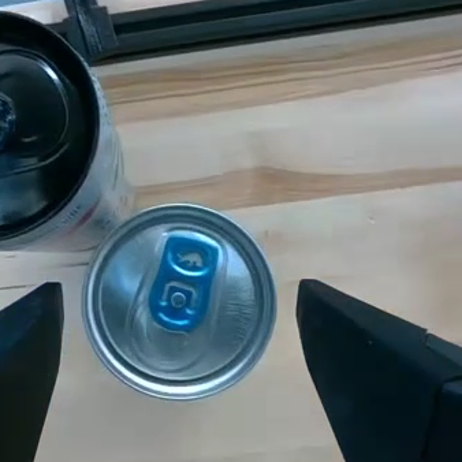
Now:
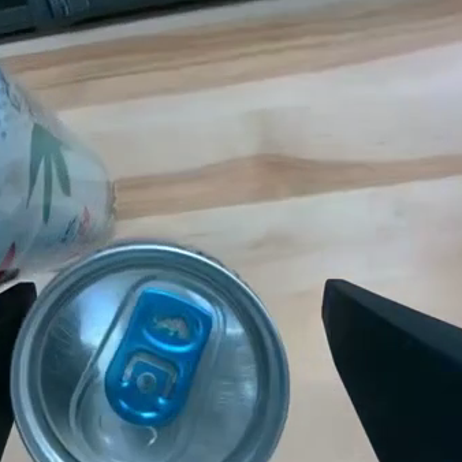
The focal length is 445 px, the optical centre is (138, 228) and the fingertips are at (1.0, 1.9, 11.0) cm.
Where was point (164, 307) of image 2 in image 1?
[186, 245]
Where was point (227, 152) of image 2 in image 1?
[229, 165]
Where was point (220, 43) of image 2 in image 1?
[222, 76]
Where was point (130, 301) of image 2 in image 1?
[163, 244]
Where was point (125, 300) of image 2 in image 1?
[160, 243]
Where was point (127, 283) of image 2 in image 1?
[161, 232]
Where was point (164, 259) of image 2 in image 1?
[186, 215]
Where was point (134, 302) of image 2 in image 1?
[166, 244]
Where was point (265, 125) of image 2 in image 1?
[260, 143]
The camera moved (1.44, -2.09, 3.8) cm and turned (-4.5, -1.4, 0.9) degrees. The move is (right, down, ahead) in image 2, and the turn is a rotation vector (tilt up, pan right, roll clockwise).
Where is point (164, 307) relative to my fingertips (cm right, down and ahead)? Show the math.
Same point in image 1: (186, 245)
Lens distortion: small
Without the rotation = (186, 245) rotated by (4.5, 1.4, -0.9) degrees = (197, 209)
Parallax in y = 209 - 307 = -98 px
Pixels from centre = 209 - 228 = -19 px
Depth = (focal length · move down - pixels from centre · move ahead) / parallax = (445 · (-2.09) - (-19) · 3.8) / (-98) = (-930.05 - (-72.2)) / (-98) = -857.85 / (-98) = 8.8 cm
Right of the camera = (x - centre x) · depth / focal length = (164 - 138) · 8.8 / 445 = 0.5 cm
Down from the camera = (y - centre y) · depth / focal length = (307 - 228) · 8.8 / 445 = 1.6 cm
From the fingertips = (right, down, depth) - fingertips = (0.5, 1.6, 8.8) - (1.0, 1.9, 11.0) = (-0.5, -0.3, -2.2) cm
Between the fingers? maybe
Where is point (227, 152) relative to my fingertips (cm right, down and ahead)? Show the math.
Same point in image 1: (229, 165)
Lens distortion: small
Without the rotation = (229, 165) rotated by (4.5, 1.4, -0.9) degrees = (241, 127)
Parallax in y = 127 - 152 = -25 px
Pixels from centre = 127 - 228 = -101 px
Depth = (focal length · move down - pixels from centre · move ahead) / parallax = (445 · (-2.09) - (-101) · 3.8) / (-25) = (-930.05 - (-383.8)) / (-25) = -546.25 / (-25) = 21.9 cm
Right of the camera = (x - centre x) · depth / focal length = (227 - 138) · 21.9 / 445 = 4.4 cm
Down from the camera = (y - centre y) · depth / focal length = (152 - 228) · 21.9 / 445 = -3.7 cm
From the fingertips = (right, down, depth) - fingertips = (4.4, -3.7, 21.9) - (1.0, 1.9, 11.0) = (3.4, -5.6, 10.9) cm
Between the fingers? no
